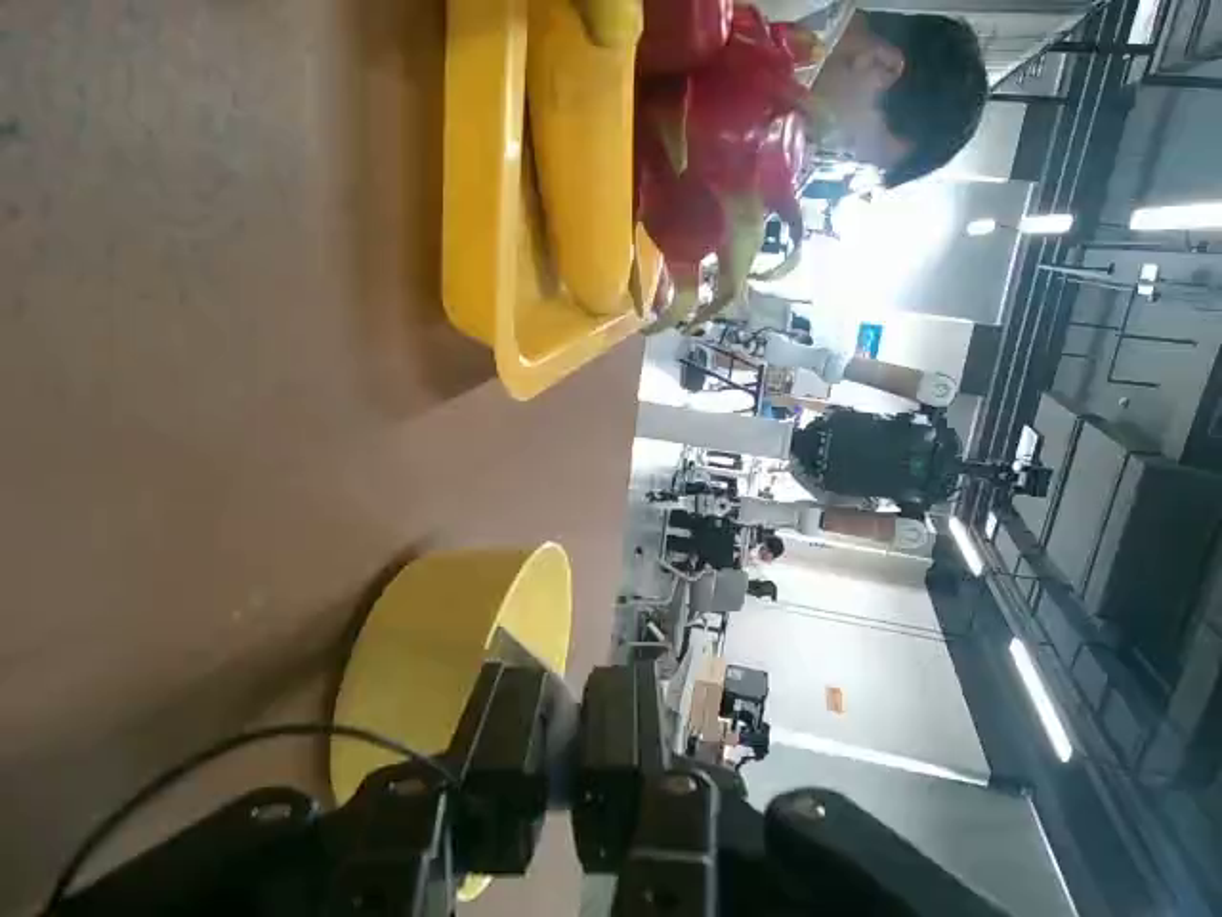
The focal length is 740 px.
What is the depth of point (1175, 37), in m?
5.110
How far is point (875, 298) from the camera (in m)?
6.352
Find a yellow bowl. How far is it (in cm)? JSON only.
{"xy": [422, 648], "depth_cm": 21.3}
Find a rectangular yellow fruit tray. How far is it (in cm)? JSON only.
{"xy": [503, 295], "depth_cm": 22.6}
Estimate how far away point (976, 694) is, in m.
5.984
